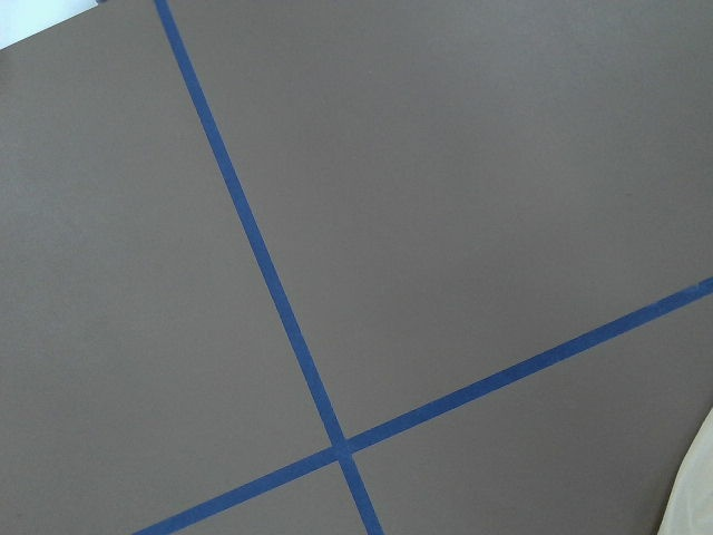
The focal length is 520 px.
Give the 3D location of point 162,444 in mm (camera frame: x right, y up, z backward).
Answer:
(-135, -120, -359)

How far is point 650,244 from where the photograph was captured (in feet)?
1.18

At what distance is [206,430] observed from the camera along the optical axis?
0.36 metres

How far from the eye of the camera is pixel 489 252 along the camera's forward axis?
14.41 inches

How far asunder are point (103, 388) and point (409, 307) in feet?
0.74

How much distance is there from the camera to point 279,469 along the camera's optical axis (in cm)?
35.2

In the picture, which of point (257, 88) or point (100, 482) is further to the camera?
point (257, 88)

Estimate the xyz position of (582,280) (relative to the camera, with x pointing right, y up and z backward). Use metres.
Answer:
(0.156, -0.007, -0.359)

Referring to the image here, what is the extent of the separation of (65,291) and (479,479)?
0.32 m

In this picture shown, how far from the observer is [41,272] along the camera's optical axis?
0.39 metres

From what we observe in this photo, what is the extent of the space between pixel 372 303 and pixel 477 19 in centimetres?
23.2

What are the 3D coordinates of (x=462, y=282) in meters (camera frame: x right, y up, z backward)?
(0.074, -0.008, -0.364)

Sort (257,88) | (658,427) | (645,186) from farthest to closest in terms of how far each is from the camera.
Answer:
(257,88) > (645,186) > (658,427)

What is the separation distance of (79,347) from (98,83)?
0.676 feet

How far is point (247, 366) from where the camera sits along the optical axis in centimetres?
36.4

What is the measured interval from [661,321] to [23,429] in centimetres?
45.1

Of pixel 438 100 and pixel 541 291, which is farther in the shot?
pixel 438 100

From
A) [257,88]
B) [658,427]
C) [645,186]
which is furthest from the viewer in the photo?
[257,88]

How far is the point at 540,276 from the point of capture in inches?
14.20

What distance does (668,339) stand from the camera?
13.71 inches

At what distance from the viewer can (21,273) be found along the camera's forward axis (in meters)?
0.39

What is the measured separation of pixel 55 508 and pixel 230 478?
12.5 cm
